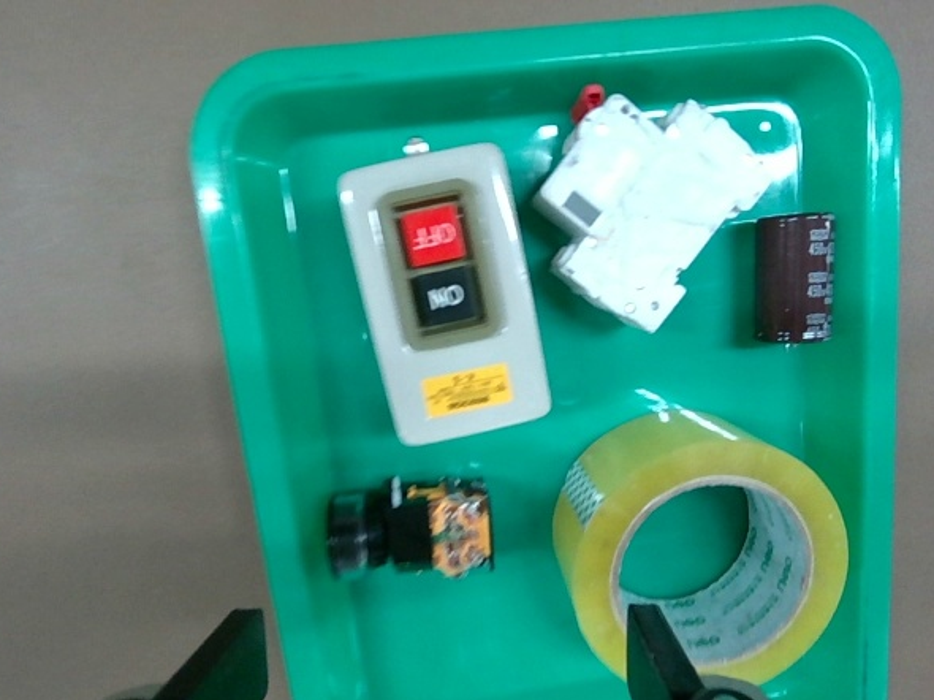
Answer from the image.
If this image were a map with north pointing up, which of the tape or the dark capacitor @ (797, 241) would lie further north?
The dark capacitor.
Would the dark capacitor have to shift right in the image to move horizontally toward the white breaker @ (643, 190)?
No.
If this image were a map with north pointing up, which of the tape or the dark capacitor would lie further north?
The dark capacitor.
Moving the white breaker only sideways to close the gap with the dark capacitor, does it go right or left?
Right.
The tape lands on which side, left or right, if the image is flipped side-to-side?
Left.
Which direction of camera yaw, right or left, would take the tape farther from the middle of the image?
Left.
